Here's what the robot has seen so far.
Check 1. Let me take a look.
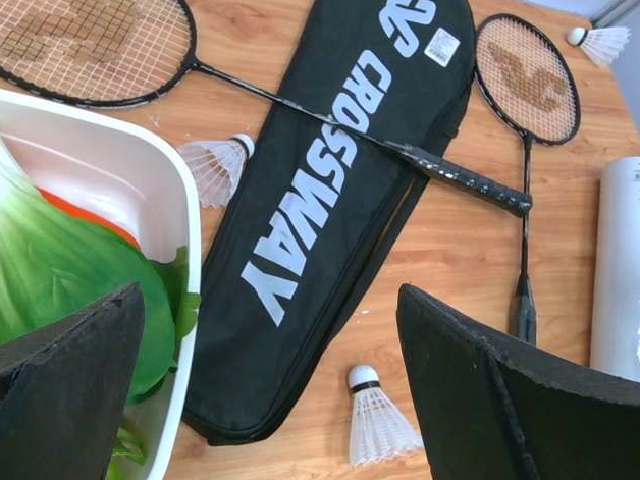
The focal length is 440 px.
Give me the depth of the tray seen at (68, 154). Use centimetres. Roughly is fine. 34 centimeters
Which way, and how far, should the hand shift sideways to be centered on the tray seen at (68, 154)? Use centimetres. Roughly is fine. 16 centimeters to the left
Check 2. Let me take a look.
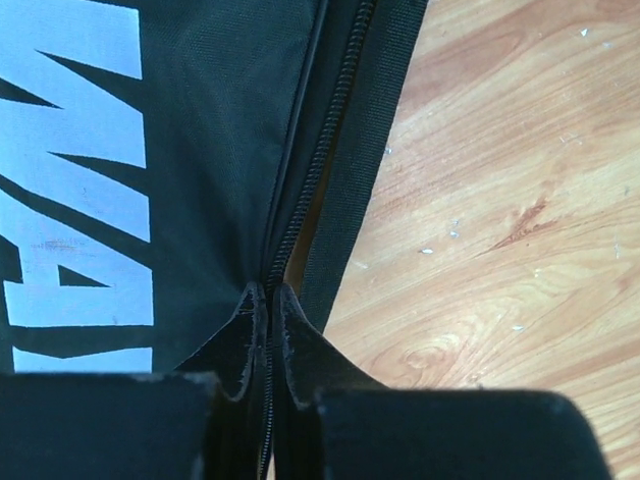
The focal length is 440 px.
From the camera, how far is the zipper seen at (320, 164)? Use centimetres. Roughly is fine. 14 centimeters
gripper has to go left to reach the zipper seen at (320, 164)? No
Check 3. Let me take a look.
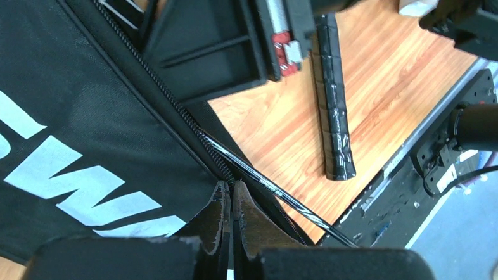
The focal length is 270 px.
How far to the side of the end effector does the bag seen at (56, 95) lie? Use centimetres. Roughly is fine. 11 centimeters to the left
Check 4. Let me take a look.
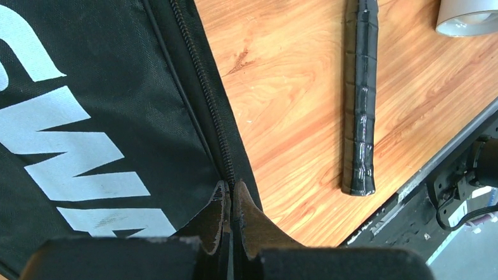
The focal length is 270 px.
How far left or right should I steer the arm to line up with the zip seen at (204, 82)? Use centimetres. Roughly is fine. 2 centimeters to the left
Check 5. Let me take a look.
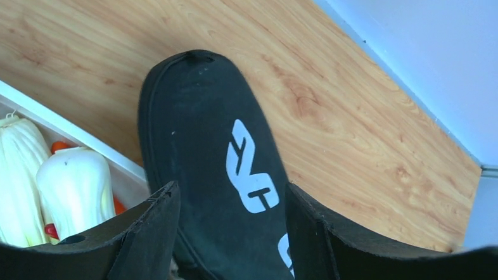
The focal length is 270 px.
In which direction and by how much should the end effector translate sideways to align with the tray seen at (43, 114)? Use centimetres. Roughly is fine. 14 centimeters to the left
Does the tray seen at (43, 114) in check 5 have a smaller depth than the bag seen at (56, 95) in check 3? No
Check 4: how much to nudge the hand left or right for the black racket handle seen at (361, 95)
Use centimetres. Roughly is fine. 11 centimeters to the right
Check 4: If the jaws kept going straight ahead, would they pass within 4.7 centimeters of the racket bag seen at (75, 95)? No
